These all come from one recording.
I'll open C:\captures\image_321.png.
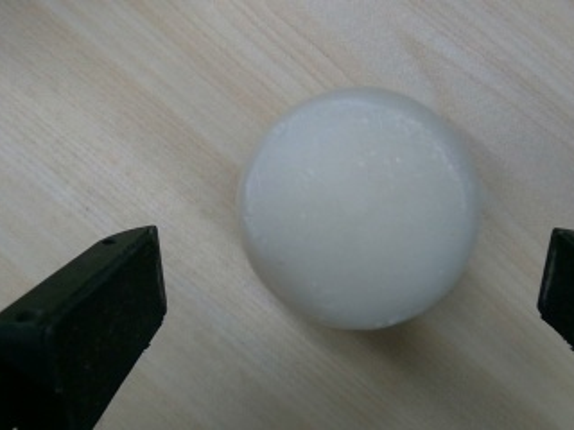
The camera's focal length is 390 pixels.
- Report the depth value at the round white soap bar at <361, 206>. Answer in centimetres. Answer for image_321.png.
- ~9.2 cm
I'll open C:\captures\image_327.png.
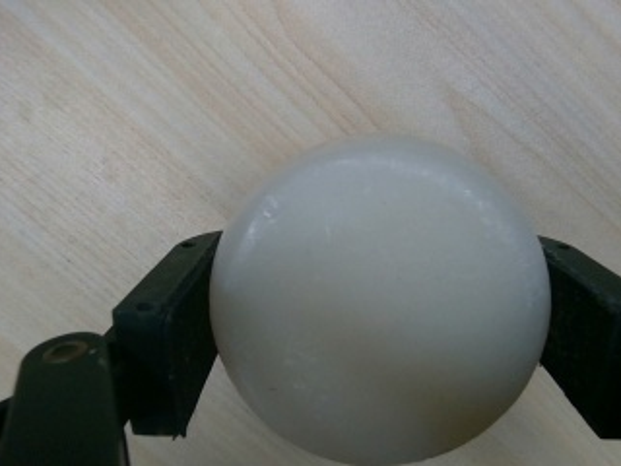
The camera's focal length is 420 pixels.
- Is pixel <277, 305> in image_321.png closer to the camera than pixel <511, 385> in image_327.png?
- No
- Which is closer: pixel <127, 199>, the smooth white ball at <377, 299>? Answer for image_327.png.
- The smooth white ball at <377, 299>
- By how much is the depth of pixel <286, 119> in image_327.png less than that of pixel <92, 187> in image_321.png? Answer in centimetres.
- 2.0 cm
